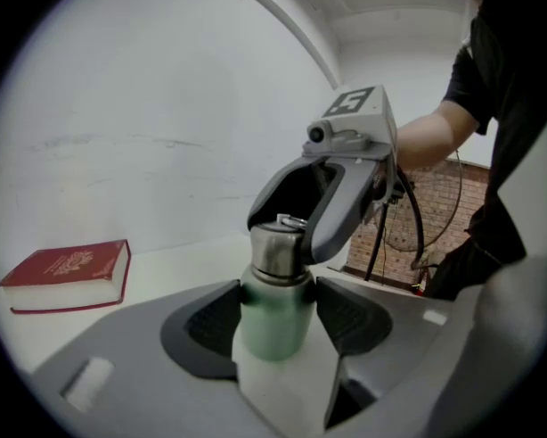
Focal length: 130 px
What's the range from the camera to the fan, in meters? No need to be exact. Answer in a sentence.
I don't see the fan anywhere in the frame.
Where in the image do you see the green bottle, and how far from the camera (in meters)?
[273, 319], 0.08 metres
